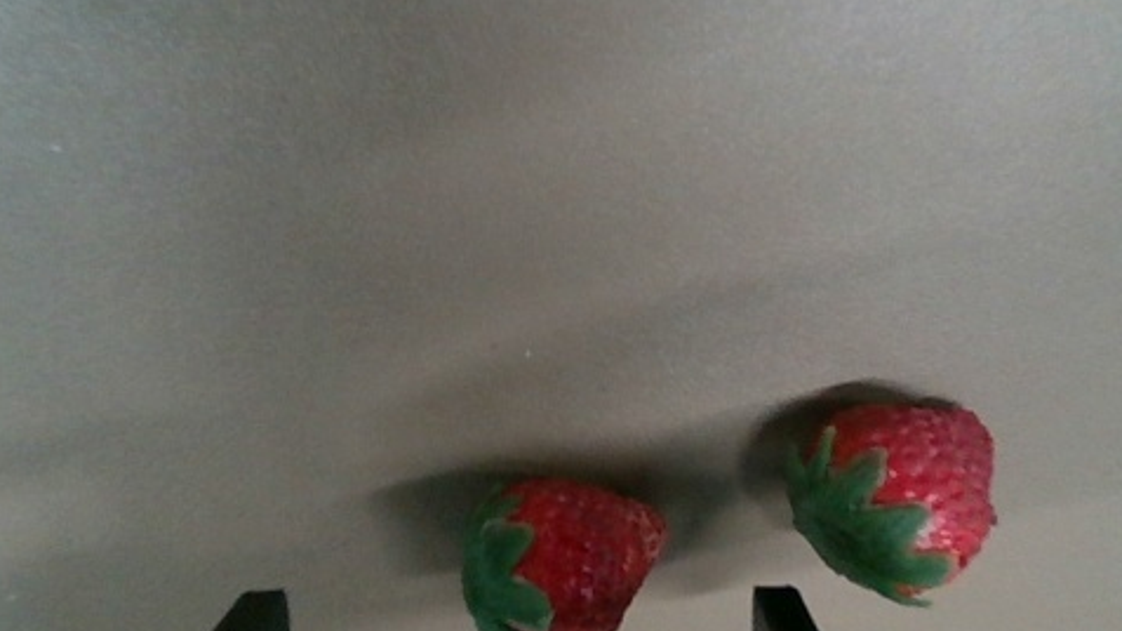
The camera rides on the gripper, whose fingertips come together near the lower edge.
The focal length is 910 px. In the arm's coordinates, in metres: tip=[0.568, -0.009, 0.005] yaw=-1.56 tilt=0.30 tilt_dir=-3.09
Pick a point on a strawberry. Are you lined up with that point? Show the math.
Strawberry: at (558, 561)
Where the gripper would land: (522, 613)
Offset right in the picture ≈ 0.007 m
Offset up in the picture ≈ 0.021 m
Picture right, in the arm's axes = (cos(yaw), sin(yaw)) = (cos(-1.56), sin(-1.56)) = (0.011, -1.000)
Picture up, in the arm's axes = (-sin(yaw), cos(yaw)) = (1.000, 0.011)
Move = offset right × picture right + offset up × picture up = 0.007 × (0.011, -1.000) + 0.021 × (1.000, 0.011) = (0.021, -0.007) m
Goal = tip + move = (0.568, -0.009) + (0.021, -0.007) = (0.589, -0.016) m
Length of the move = √(0.021² + (-0.007)²) = 0.022 m
Lined up (within 0.02 m)? 0.022 ≥ 0.02, so no
